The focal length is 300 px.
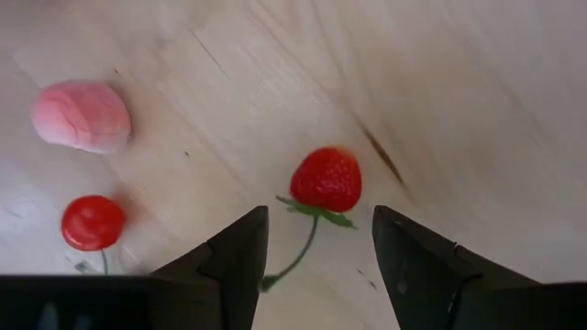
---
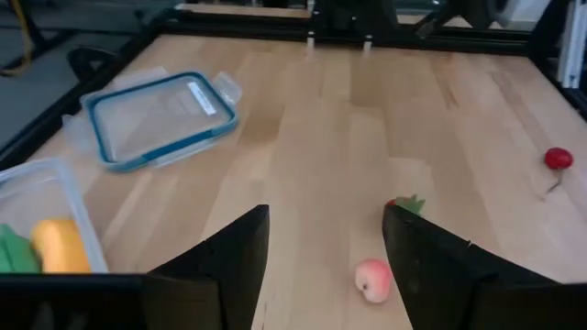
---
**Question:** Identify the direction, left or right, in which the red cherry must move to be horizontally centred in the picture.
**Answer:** left

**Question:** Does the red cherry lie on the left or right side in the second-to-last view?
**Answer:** left

